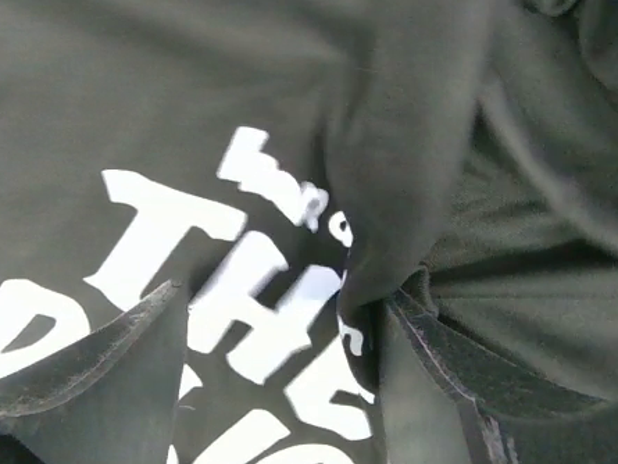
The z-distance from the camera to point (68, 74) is 14 cm.
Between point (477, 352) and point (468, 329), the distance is 6 cm.
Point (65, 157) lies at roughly 14 cm from the camera.
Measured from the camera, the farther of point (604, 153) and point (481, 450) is point (604, 153).
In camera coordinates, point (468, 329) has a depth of 15 cm.
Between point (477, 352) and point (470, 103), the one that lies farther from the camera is point (470, 103).
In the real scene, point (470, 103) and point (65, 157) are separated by 10 cm, point to point.
